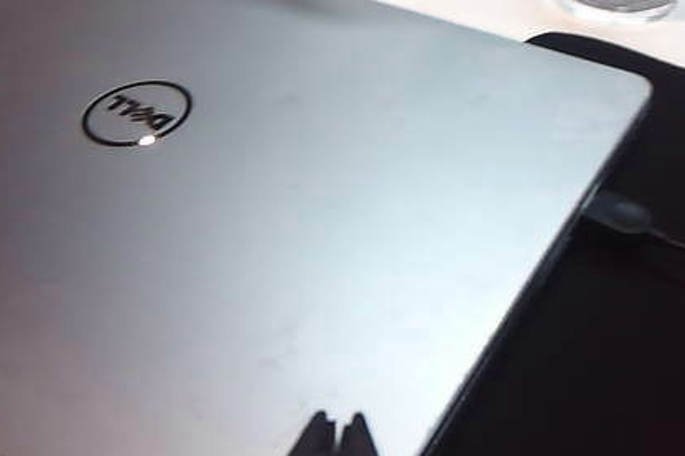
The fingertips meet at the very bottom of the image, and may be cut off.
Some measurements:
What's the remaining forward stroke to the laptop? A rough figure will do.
Roughly 0.14 metres.

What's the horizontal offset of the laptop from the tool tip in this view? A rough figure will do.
Around 0.05 metres to the left.

